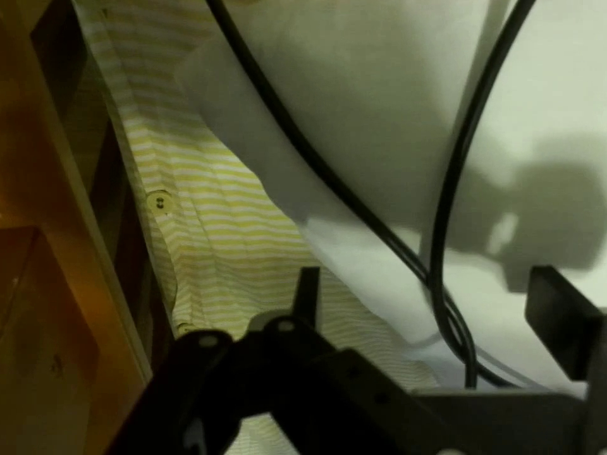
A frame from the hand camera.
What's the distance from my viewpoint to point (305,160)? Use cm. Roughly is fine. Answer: The camera is 17 cm from point (305,160).
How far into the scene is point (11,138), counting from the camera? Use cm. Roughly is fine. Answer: 14 cm.
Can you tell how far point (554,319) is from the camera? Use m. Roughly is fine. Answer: 0.14 m from the camera.
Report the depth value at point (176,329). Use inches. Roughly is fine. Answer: Somewhere near 15 in.
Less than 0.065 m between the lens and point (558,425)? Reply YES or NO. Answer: NO
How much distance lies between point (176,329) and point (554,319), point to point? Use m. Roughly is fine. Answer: 0.30 m
